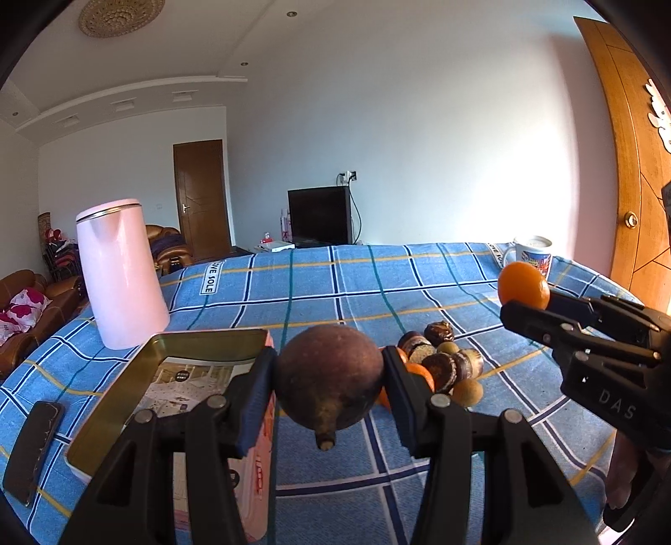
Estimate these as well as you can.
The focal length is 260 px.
Which one is closer to the lens, the round dark purple fruit near (329, 381) or the open pink tin box near (175, 377), in this image?
round dark purple fruit
Let me check the distance from the round dark purple fruit near (329, 381) to the point at (301, 212). Report lengths in centimetres.
212.8
Let me know the depth of the pink kettle near (120, 273). Report lengths in centimetres.
27.8
how far is the point at (414, 225) from the pink kettle near (120, 273) in real life
Report lengths in centimetres.
150.5
